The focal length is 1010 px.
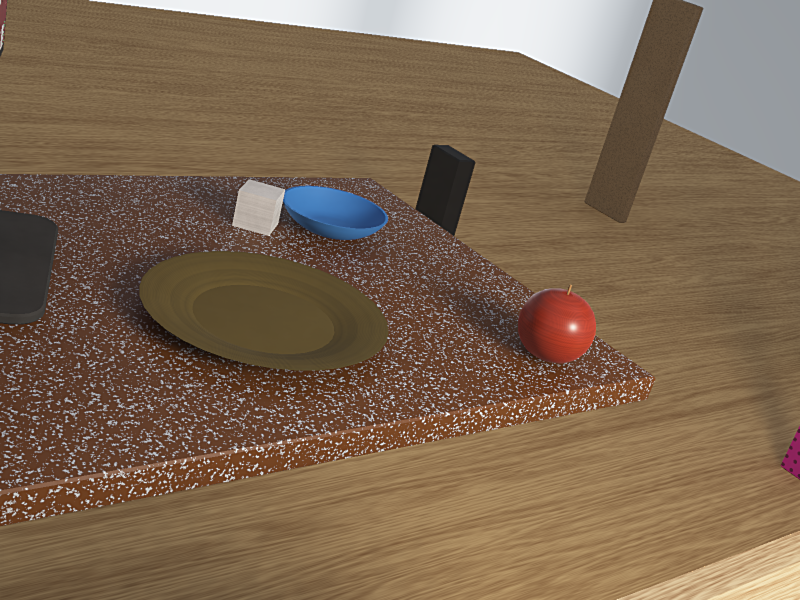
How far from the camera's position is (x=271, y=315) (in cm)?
96.4

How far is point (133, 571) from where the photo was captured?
1607 millimetres

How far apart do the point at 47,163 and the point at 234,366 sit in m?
2.445

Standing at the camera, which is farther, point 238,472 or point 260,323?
point 260,323

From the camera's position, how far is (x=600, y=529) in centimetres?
203.5

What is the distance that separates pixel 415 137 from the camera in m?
4.403

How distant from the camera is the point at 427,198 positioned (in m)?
2.855

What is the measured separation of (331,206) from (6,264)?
0.444 m

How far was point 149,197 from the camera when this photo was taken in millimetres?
1166

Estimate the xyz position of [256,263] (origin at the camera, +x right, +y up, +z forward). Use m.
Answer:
(-0.148, 0.038, 1.039)

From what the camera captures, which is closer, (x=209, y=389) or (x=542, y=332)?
(x=209, y=389)

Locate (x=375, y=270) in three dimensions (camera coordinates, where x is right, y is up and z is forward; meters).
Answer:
(-0.028, 0.033, 1.136)

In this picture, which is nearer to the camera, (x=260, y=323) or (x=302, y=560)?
(x=260, y=323)

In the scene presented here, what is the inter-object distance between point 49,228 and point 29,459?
37.3 centimetres

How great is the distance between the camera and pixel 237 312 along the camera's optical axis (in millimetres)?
952

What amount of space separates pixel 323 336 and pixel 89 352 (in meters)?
0.220

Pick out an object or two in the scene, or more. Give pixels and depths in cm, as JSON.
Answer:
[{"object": "cube", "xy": [258, 207], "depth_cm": 113.8}]

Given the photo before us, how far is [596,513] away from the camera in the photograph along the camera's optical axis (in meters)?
2.084
